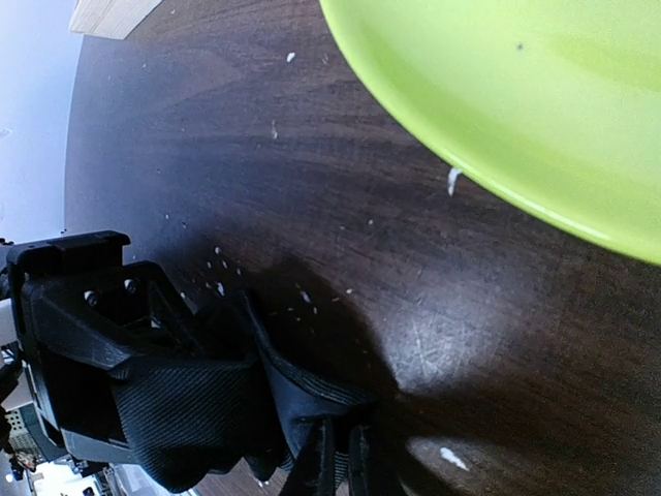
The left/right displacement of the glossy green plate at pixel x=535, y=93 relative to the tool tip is 3.4 centimeters to the right.
